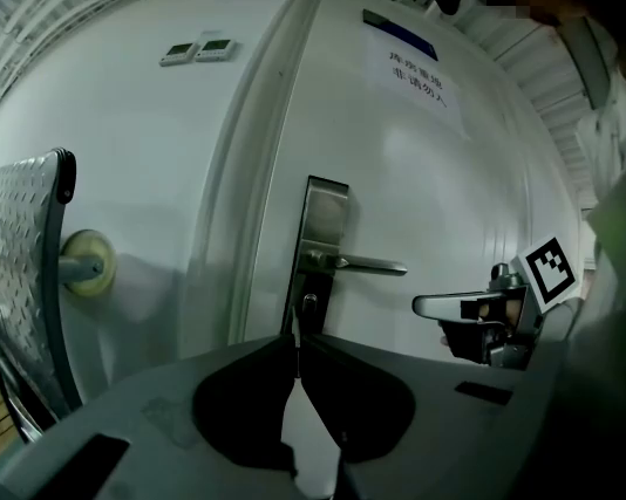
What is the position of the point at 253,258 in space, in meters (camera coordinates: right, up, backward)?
(-0.090, -0.013, -0.261)

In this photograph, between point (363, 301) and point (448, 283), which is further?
point (448, 283)

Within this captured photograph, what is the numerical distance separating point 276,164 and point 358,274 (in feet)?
0.744

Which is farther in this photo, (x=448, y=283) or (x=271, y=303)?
(x=448, y=283)

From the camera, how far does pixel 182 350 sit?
0.258m

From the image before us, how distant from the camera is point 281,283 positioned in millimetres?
266

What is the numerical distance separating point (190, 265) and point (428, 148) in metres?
0.533

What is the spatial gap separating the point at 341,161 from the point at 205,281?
30.6 centimetres

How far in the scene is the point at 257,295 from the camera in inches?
10.24

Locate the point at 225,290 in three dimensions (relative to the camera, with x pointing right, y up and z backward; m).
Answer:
(-0.140, -0.068, -0.262)

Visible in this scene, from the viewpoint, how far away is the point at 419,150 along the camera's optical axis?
1.061ft

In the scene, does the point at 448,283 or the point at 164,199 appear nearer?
the point at 164,199

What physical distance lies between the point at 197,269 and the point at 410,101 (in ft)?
1.894

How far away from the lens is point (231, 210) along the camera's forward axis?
0.262 metres

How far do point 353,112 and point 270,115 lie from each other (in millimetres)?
157

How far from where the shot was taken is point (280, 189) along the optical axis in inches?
10.36

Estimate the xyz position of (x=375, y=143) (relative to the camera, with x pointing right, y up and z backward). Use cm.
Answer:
(12.2, 20.0, -29.9)

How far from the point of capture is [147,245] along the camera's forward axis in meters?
0.247

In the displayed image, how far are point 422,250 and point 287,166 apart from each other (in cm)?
29.7

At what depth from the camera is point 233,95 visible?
256mm

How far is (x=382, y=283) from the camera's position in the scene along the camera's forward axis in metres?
0.312
